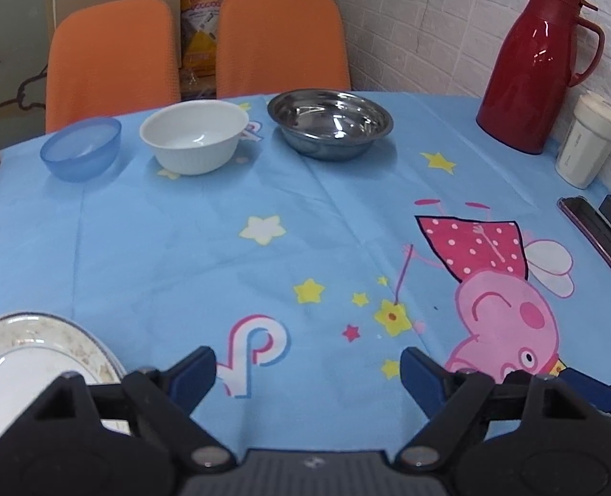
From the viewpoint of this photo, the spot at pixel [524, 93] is 46cm away.
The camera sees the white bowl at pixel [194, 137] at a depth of 40cm.
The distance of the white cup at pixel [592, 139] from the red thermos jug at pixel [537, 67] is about 14cm.
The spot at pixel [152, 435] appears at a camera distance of 7cm.
